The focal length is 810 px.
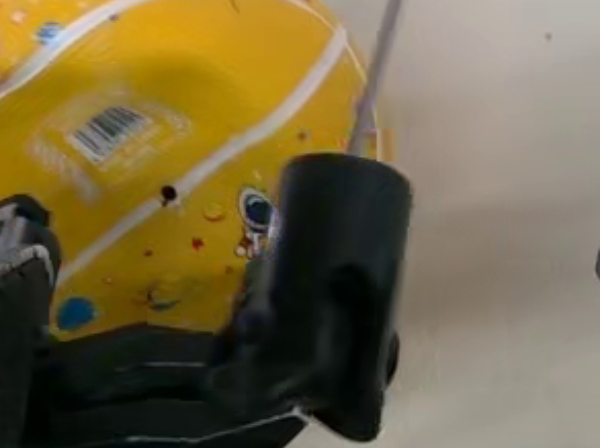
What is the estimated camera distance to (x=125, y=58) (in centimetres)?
24.3

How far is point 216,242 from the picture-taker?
0.894 ft

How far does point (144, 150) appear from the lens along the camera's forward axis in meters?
0.261

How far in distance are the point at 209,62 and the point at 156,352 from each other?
0.400 ft

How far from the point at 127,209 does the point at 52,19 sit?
0.067 meters

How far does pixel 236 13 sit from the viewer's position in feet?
0.841

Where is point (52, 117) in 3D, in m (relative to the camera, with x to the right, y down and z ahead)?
(-0.080, -0.035, 0.254)

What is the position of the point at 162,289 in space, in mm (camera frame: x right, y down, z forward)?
(-49, 23, 280)

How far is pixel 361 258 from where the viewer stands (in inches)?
4.78

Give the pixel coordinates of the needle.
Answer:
[375, 66]

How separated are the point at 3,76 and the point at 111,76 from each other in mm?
35

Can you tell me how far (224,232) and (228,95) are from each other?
0.047 metres

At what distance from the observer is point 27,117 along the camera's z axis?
0.831 feet

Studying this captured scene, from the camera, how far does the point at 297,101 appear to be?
0.864 feet

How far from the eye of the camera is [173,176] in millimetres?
265
